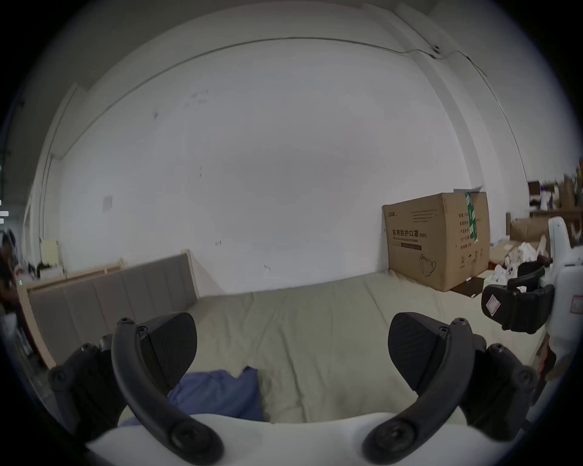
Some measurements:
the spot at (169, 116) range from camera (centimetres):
113.9
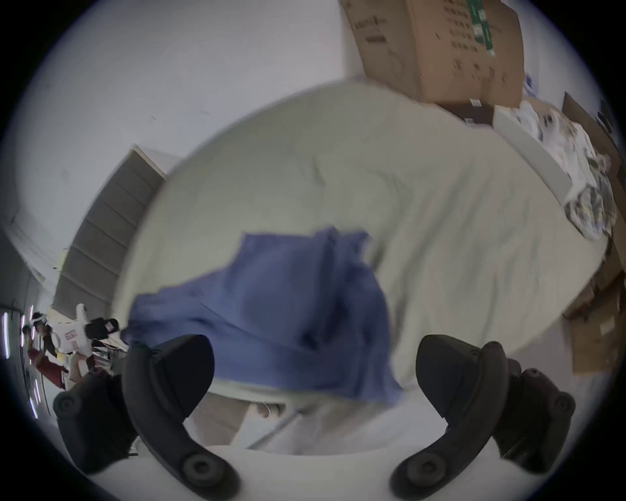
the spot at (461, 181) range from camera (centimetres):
23.3
